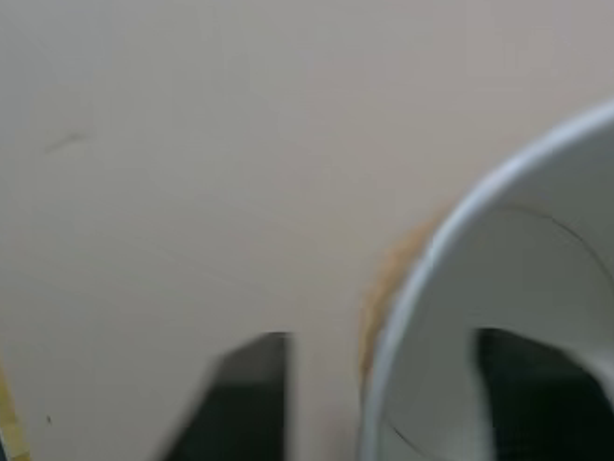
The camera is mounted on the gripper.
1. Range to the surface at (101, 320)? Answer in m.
0.149 m.
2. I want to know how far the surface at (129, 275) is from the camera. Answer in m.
0.150 m.
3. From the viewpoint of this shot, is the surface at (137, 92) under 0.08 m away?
No.
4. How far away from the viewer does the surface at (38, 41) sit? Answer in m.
0.151 m.
